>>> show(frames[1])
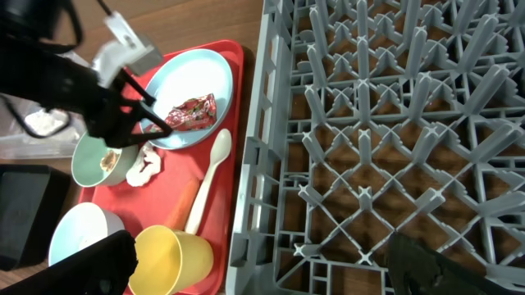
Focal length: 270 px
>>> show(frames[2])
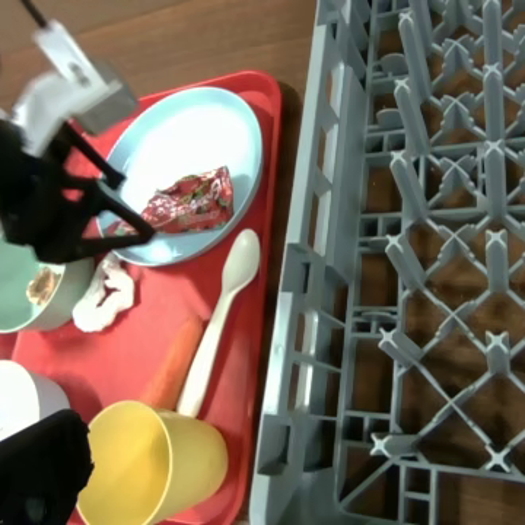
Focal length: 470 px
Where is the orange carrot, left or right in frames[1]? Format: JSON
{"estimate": "left"}
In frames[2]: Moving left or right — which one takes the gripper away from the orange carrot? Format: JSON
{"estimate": "right"}
